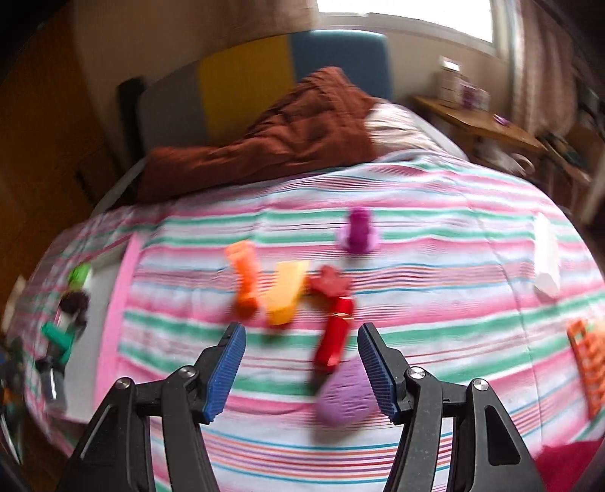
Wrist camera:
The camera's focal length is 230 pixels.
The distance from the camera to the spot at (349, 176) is 348 mm.
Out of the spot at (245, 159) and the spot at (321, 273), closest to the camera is the spot at (321, 273).
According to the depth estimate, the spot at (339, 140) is 372 mm from the camera.
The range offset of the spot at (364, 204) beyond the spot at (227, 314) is 84 mm.
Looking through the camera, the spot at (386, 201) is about 313 mm away.
